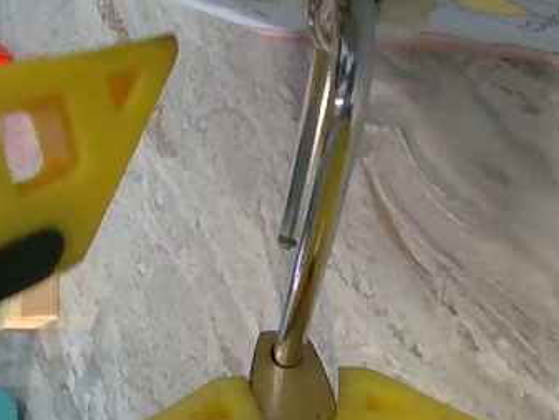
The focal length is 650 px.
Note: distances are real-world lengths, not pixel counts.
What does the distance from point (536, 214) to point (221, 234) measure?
85 millimetres

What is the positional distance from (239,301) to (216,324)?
11mm

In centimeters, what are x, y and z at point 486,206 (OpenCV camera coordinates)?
(3.5, -0.1, 10.9)

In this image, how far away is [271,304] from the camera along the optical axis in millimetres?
149

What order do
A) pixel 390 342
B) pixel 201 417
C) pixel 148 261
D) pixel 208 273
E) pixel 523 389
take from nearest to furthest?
pixel 201 417 < pixel 523 389 < pixel 390 342 < pixel 208 273 < pixel 148 261

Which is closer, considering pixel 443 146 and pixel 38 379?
pixel 443 146

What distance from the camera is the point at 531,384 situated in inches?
3.95

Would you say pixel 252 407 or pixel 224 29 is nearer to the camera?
pixel 252 407

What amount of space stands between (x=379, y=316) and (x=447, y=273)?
0.018 metres

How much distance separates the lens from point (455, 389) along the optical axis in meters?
0.111

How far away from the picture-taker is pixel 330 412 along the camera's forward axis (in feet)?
0.261

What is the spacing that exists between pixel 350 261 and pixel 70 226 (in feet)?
0.216

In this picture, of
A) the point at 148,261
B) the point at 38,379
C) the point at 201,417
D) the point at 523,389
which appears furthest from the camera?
the point at 38,379

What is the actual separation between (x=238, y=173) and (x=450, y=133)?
0.063 metres

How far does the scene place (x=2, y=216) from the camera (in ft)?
0.242

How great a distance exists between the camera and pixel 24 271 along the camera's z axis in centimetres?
7.6

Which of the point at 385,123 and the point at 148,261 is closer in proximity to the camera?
the point at 385,123

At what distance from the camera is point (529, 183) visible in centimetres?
10.4

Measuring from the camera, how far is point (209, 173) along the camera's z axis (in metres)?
0.174

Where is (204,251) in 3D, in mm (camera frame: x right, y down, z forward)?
(-19, 11, 171)

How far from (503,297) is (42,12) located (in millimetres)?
265

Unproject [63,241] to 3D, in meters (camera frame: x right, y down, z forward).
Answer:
(-0.026, 0.004, 0.080)

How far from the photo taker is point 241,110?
0.166m
